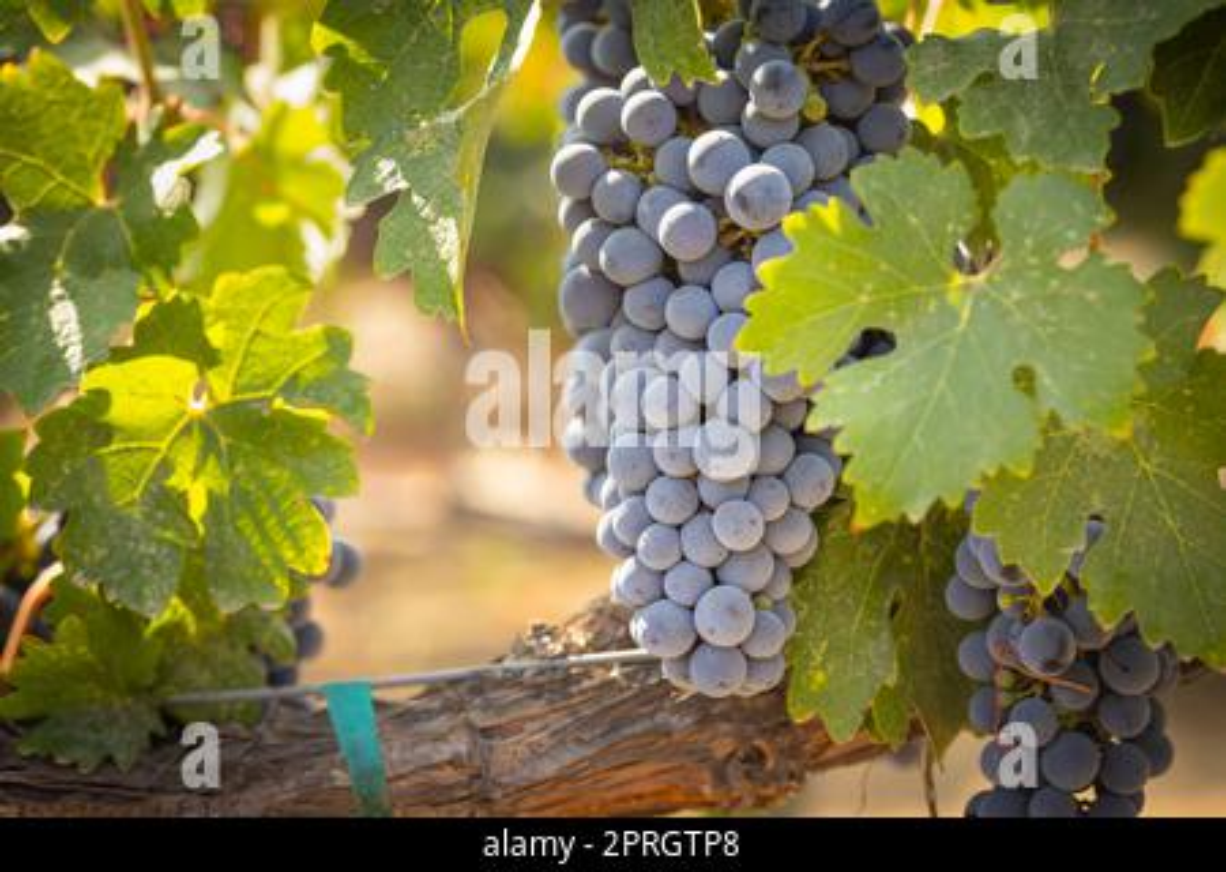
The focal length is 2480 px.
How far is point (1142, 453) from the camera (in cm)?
53.1
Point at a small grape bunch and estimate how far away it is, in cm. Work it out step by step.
Location: (1058, 690)
Edges: (973, 535), (1123, 816)
Span in pixels = √((1123 - 973)² + (816 - 535)²) = 319 px
Actual span ≈ 7.3 cm
Depth = focal length × actual span / span in pixels = 2480 × 7.3 / 319 = 56.8 cm
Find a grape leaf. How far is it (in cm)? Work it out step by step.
Location: (949, 331)
Edges: (742, 341), (1140, 314)
Span in pixels = √((1140 - 742)² + (341 - 314)²) = 399 px
Actual span ≈ 8.1 cm
Depth = focal length × actual span / span in pixels = 2480 × 8.1 / 399 = 50.3 cm
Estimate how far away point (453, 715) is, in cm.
61.8
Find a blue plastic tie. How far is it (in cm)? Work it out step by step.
Location: (360, 745)
Edges: (344, 682), (377, 816)
Span in pixels = √((377 - 344)² + (816 - 682)²) = 138 px
Actual span ≈ 3.4 cm
Depth = focal length × actual span / span in pixels = 2480 × 3.4 / 138 = 61.1 cm
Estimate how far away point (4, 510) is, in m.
0.633
